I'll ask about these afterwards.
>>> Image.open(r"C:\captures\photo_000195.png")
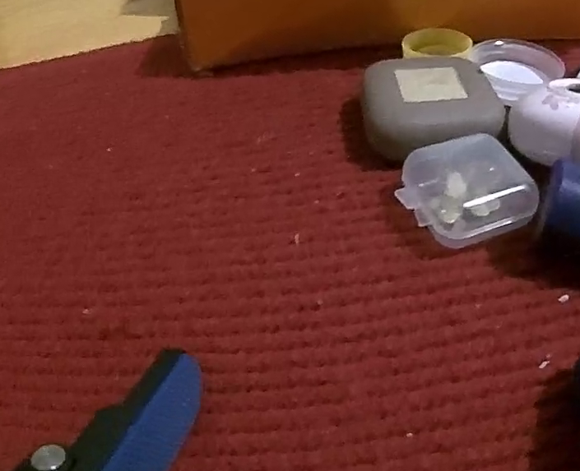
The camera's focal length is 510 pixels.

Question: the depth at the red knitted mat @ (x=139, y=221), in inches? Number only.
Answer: 6.4

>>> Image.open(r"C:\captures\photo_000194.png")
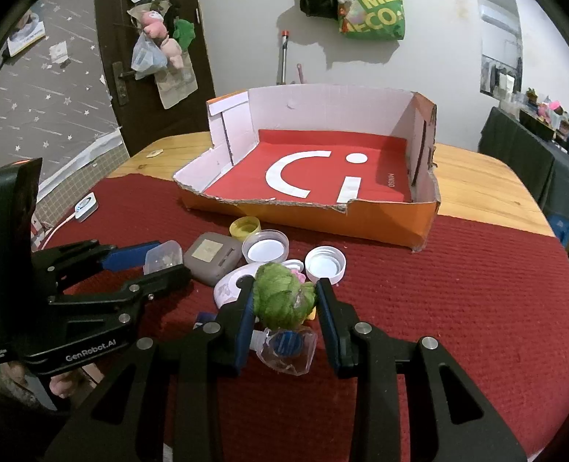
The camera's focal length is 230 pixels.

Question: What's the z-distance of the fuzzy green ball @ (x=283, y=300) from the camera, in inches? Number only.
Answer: 3.9

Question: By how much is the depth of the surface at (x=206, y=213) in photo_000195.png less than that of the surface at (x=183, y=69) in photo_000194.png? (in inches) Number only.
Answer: 35.1

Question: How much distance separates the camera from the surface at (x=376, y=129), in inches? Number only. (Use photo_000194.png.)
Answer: 11.9

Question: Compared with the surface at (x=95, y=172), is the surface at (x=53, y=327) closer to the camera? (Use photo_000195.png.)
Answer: yes

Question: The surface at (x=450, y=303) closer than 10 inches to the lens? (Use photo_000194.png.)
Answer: yes

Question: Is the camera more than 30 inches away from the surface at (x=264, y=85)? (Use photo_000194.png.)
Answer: yes

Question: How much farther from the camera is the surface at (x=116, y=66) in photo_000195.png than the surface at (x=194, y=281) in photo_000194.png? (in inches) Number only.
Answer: 2.3

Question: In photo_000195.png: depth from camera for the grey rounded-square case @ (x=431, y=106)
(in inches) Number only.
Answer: 6.2

